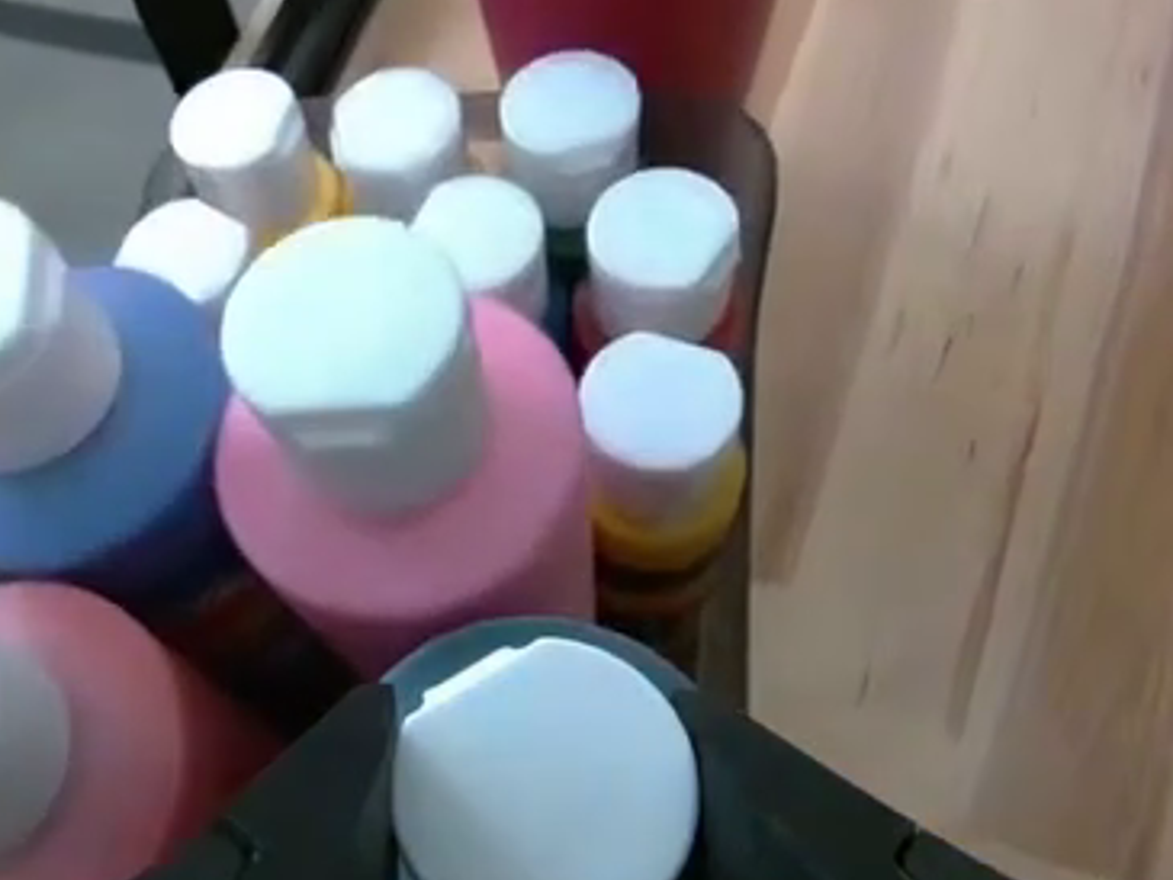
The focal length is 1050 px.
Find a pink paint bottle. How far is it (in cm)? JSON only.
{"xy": [400, 451], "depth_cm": 11.4}
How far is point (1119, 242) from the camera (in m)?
0.275
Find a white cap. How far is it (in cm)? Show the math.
Position in the image: (541, 756)
Edges: (416, 876), (676, 723)
Size in the image = √((676 - 416)² + (876 - 723)²) = 302 px
True size ≈ 2.5 cm
Depth = focal length · true size / size in the image = 1050 · 2.5 / 302 = 8.7 cm
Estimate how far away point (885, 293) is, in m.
0.281
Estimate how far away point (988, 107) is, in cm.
29.6
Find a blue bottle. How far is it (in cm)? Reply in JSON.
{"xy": [40, 361], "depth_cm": 11.8}
